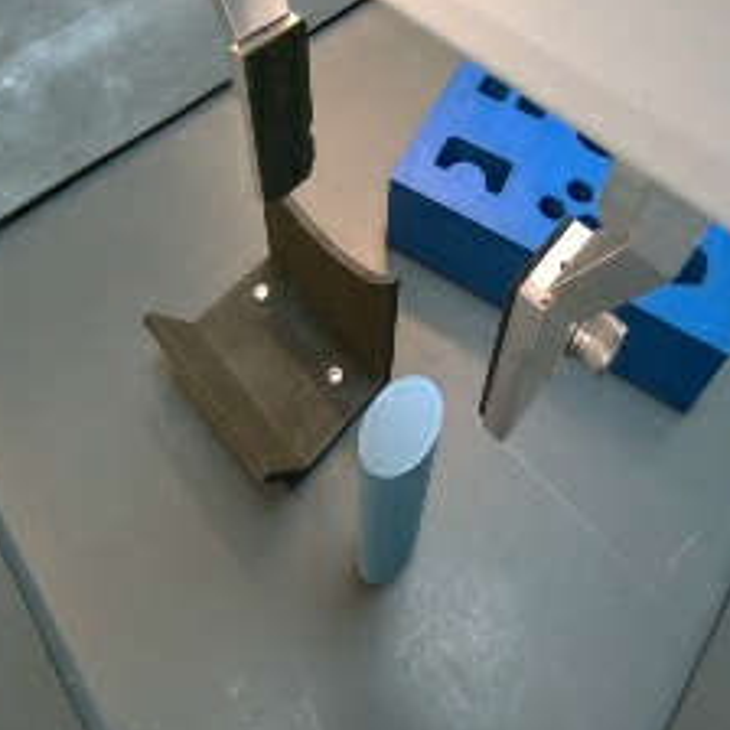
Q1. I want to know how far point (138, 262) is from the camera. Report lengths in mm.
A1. That's 386 mm.

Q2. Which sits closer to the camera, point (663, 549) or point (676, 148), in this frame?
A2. Point (676, 148), by the look of it.

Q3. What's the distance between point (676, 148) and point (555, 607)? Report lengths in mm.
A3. It's about 256 mm.

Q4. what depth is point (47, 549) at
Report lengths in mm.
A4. Roughly 287 mm from the viewpoint.

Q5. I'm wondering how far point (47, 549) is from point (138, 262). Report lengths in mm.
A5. Approximately 171 mm.

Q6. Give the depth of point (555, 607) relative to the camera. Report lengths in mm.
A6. 280 mm.

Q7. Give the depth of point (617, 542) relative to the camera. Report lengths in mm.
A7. Point (617, 542) sits about 297 mm away.

